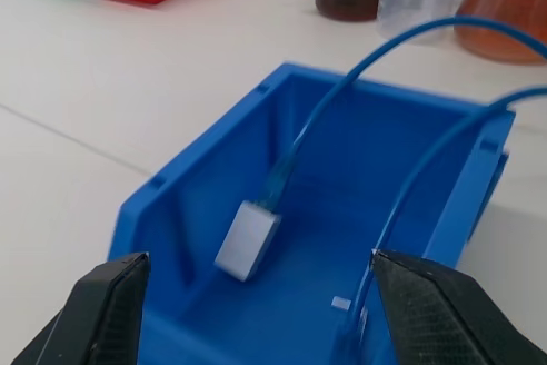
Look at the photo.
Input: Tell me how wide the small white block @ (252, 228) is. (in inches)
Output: Roughly 0.8 in.
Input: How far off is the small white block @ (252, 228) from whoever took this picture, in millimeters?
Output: The camera is 226 mm from the small white block @ (252, 228).
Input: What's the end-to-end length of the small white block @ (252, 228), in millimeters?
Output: close to 38 mm
